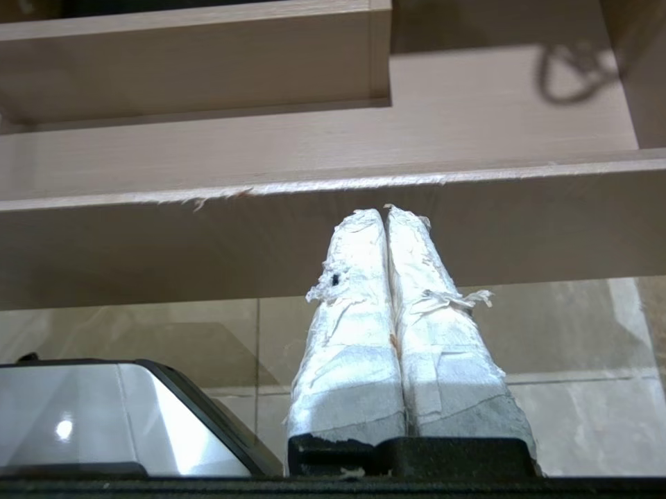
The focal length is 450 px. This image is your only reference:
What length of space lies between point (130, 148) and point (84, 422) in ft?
0.780

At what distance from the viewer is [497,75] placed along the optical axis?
414 millimetres

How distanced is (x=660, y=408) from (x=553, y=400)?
0.130m

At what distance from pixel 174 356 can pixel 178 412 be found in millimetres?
264

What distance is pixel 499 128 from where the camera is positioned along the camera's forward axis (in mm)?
397

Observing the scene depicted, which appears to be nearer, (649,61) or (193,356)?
(649,61)

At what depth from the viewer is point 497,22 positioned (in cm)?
43.3

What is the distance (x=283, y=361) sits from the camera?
587 millimetres

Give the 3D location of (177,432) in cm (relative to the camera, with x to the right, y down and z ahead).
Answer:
(-11.9, 14.2, 34.6)

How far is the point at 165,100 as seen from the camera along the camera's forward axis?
0.402 metres

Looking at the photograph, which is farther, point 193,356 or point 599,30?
point 193,356

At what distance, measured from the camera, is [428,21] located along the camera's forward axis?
44.3 cm

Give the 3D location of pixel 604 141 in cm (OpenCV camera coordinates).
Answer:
(24.0, -9.6, 38.2)

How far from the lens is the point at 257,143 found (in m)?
0.412

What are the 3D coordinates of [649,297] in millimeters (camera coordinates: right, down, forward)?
(404, 62, 550)

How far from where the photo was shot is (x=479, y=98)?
409 mm

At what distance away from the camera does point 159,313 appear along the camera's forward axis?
24.54 inches

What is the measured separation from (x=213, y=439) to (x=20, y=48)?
1.095 ft

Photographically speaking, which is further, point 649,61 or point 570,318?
point 570,318

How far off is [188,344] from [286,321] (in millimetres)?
135

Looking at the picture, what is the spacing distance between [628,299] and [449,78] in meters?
0.386
